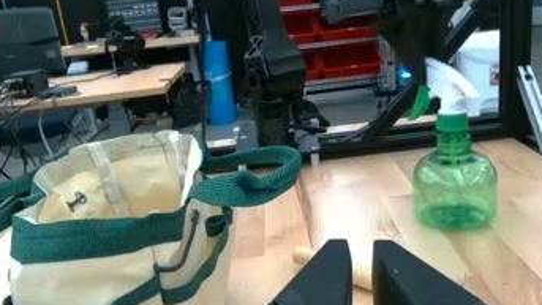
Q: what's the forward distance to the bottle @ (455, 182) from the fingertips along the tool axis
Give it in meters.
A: 0.370
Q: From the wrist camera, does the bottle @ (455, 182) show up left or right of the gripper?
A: right
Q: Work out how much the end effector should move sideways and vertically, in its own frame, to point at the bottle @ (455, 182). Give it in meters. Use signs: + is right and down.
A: (0.123, 0.118)
